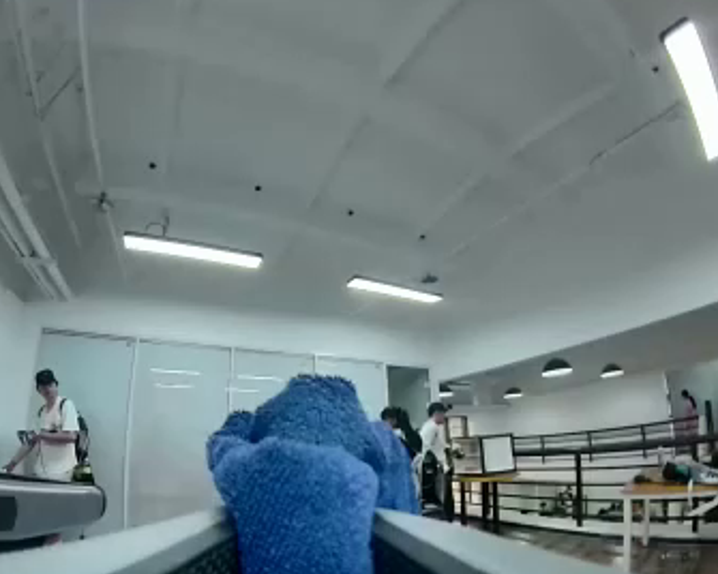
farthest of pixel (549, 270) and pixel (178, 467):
Pixel (549, 270)
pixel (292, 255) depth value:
3.9m
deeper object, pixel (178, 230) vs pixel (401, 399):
Pixel (401, 399)
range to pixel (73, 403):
2.2m
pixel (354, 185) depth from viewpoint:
3.1m
